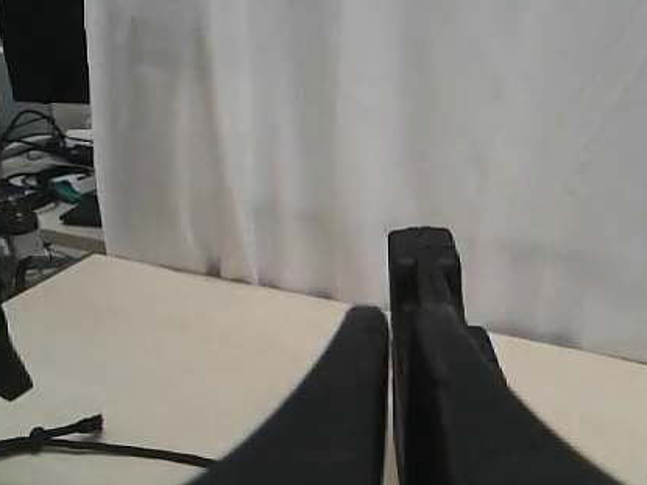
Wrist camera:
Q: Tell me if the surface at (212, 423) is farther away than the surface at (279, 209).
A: No
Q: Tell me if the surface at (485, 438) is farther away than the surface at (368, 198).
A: No
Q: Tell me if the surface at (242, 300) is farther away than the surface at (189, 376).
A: Yes
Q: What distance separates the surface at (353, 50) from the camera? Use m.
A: ~0.867 meters
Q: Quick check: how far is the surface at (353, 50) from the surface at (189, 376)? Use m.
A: ~0.409 meters
